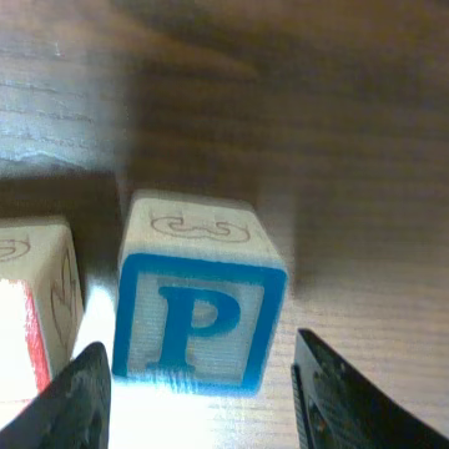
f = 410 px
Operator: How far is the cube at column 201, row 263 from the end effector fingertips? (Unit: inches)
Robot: 1.3in from the fingertips.
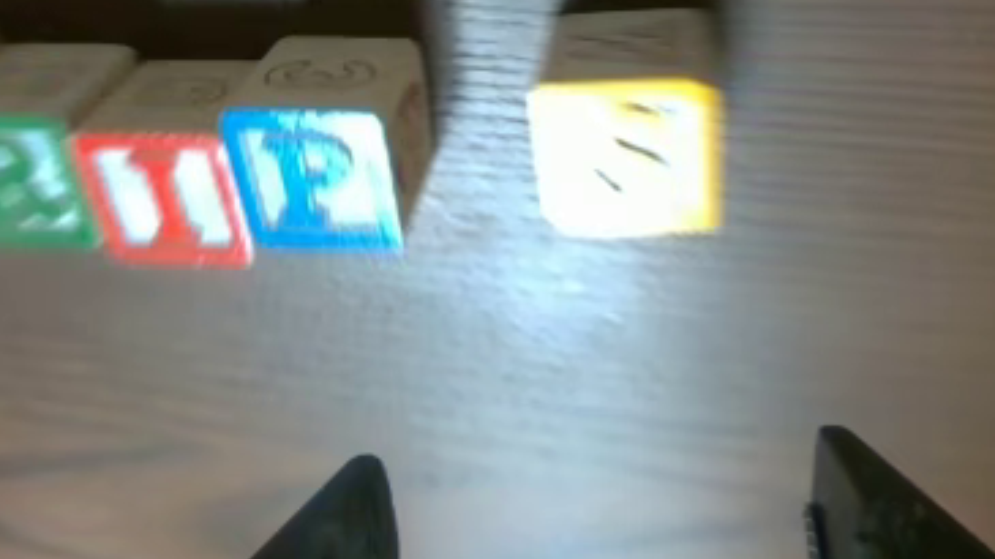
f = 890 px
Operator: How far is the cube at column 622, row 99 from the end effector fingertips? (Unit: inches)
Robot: 2.9in from the fingertips.
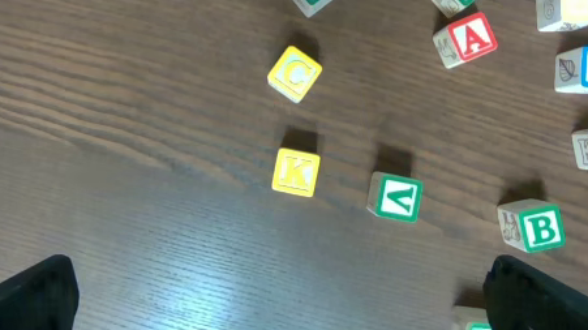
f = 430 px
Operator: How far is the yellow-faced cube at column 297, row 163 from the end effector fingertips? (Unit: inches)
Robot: 8.2in from the fingertips.
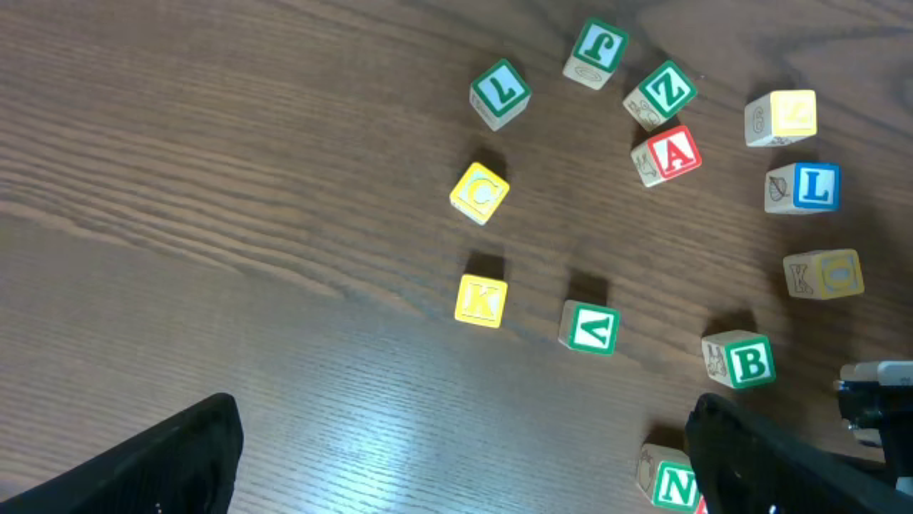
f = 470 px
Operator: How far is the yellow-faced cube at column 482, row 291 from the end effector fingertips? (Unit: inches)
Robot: 8.2in from the fingertips.
